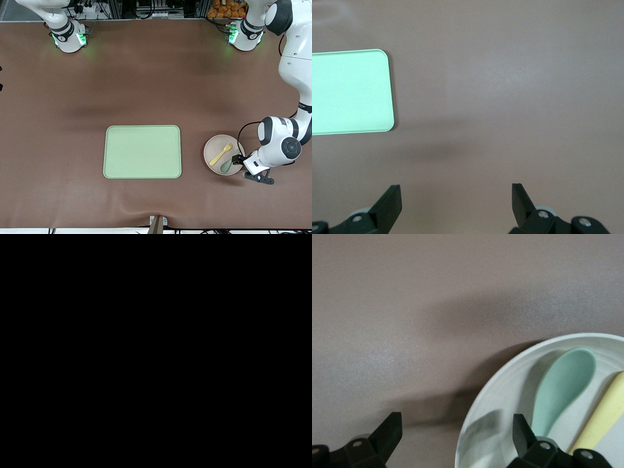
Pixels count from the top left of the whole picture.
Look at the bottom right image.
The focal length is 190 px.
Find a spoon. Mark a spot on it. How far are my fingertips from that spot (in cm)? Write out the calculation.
Where the fingertips would meet: at (457, 424), depth ≈ 16.4 cm
Spoon: at (563, 385), depth ≈ 15.3 cm
Forward = object depth − fingertip depth = 15.3 − 16.4 = -1.1 cm
Right of the fingertips ≈ 8.7 cm
Down from the fingertips ≈ -3.6 cm
Total distance = √(forward² + right² + down²) = √((-1.1)² + 8.7² + (-3.6)²) = 9.5 cm
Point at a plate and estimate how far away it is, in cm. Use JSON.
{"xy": [506, 395], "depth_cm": 15.9}
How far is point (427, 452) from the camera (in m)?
0.16
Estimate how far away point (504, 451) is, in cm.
16.5
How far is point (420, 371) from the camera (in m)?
0.15
